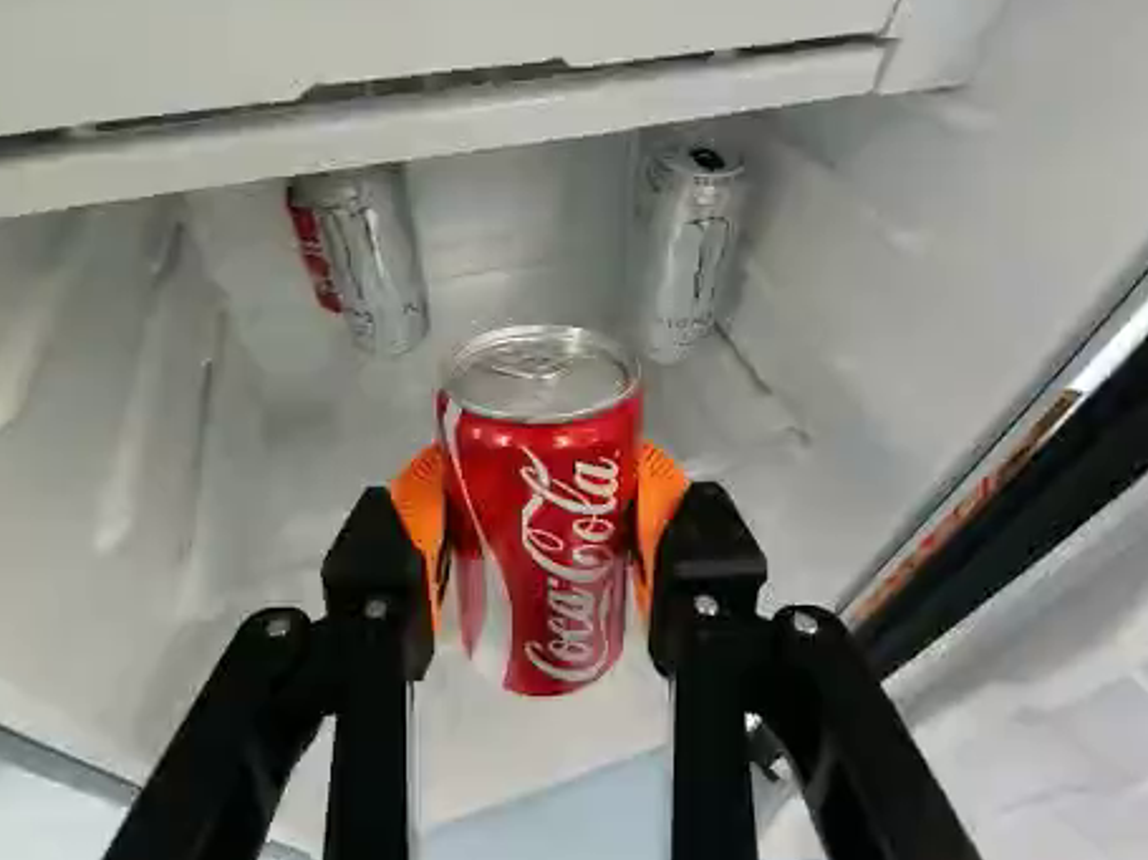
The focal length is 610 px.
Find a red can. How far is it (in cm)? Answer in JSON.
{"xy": [538, 399], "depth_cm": 16.0}
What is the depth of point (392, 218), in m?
0.408
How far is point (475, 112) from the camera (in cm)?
18.9
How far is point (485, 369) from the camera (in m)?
0.172
